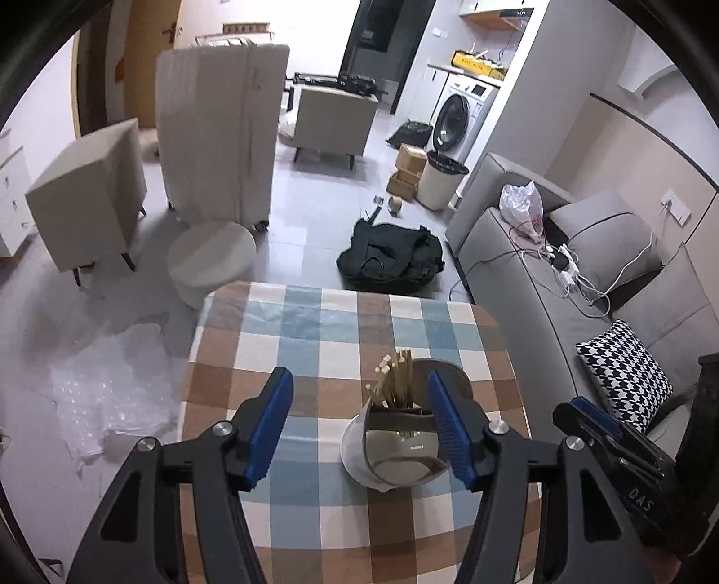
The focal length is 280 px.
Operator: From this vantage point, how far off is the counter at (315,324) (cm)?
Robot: Roughly 45.1 centimetres.
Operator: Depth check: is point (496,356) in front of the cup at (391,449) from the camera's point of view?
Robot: no
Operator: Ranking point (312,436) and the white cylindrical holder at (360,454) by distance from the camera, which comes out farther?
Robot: That's point (312,436).
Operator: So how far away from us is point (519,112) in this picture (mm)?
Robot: Around 1059 millimetres.
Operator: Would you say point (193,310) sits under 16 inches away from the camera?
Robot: no
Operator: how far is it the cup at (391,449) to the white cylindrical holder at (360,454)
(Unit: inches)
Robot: The distance is about 1.3 inches.
